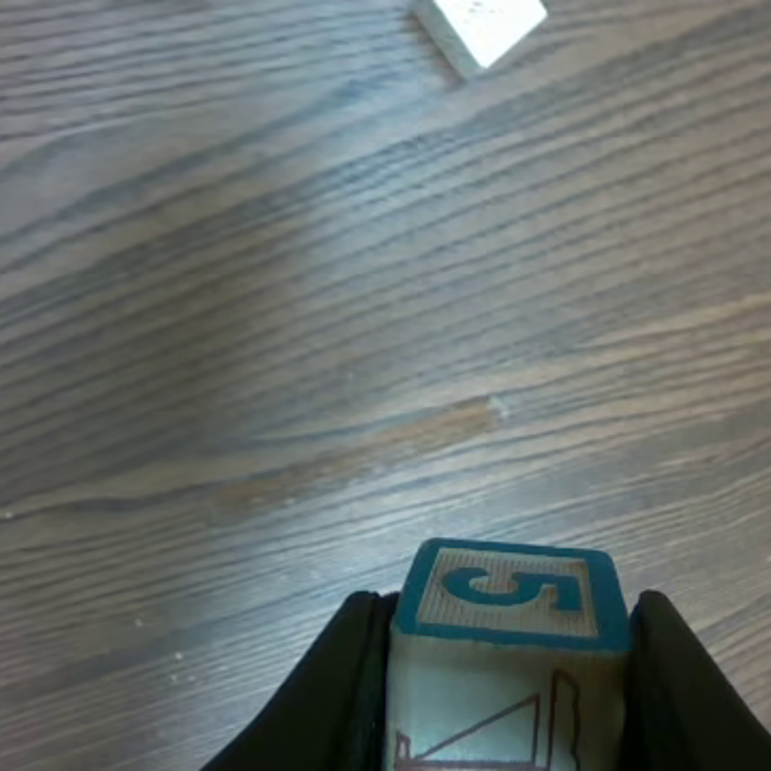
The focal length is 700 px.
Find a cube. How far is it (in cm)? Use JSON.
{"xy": [508, 656], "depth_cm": 7.8}
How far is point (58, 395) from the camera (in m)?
0.251
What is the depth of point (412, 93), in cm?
25.6
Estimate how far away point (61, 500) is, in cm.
26.0
